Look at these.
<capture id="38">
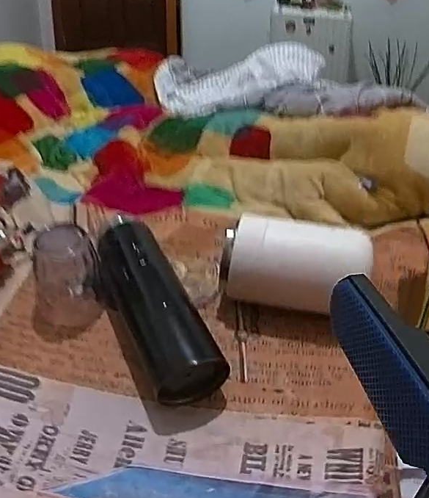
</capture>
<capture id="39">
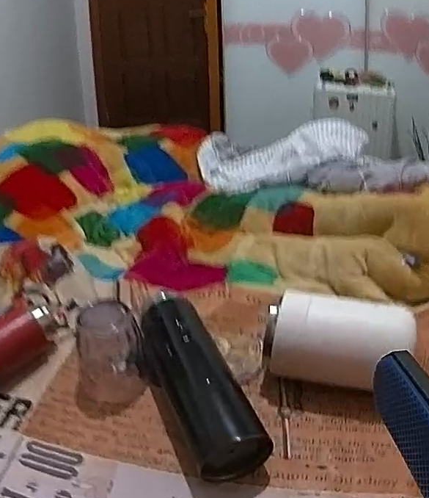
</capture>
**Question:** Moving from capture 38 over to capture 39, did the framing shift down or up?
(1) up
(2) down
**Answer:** 1

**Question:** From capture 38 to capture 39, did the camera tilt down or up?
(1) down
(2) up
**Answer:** 2

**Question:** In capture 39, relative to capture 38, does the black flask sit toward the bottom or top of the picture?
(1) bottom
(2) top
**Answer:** 1

